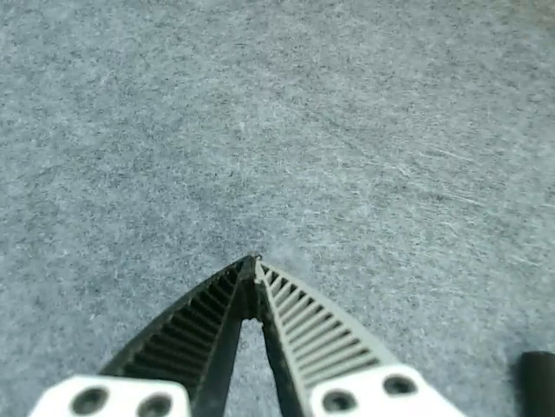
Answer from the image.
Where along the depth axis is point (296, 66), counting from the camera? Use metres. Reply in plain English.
Close to 0.233 metres.
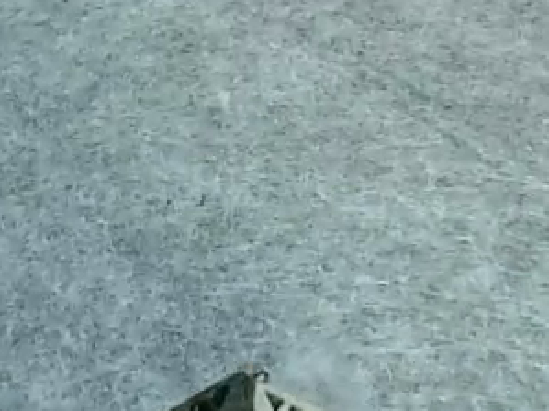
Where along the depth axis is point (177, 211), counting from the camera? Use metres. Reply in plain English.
Close to 0.204 metres.
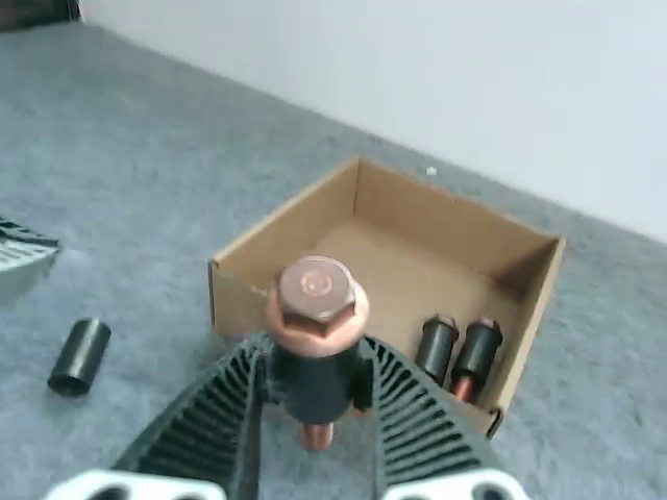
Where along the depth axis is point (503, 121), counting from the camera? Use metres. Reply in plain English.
Close to 0.426 metres.
